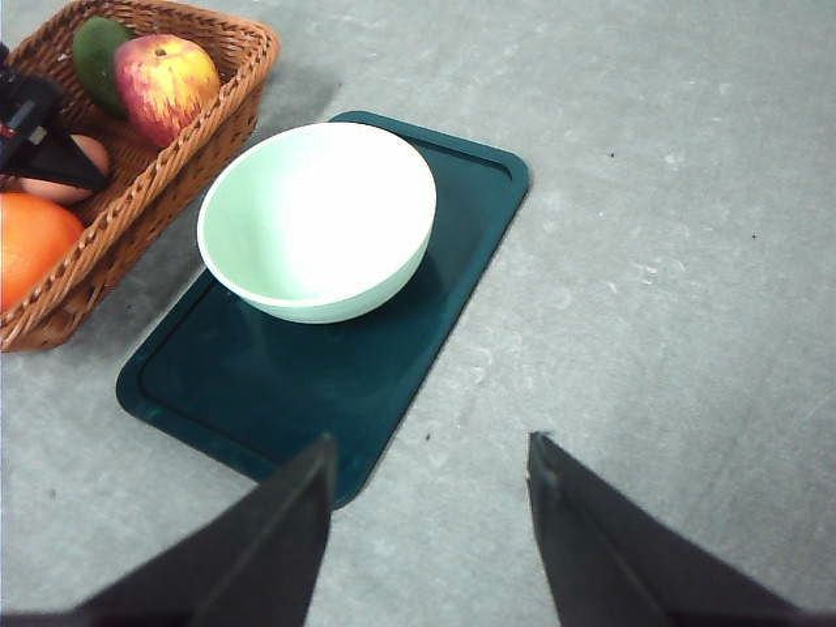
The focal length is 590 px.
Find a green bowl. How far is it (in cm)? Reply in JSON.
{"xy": [316, 217], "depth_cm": 38.2}
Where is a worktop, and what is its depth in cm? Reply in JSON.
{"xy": [679, 261], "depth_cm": 36.3}
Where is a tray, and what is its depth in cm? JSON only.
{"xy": [314, 391], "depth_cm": 33.6}
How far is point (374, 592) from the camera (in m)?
0.28
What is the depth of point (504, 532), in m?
0.29
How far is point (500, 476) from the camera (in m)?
0.31
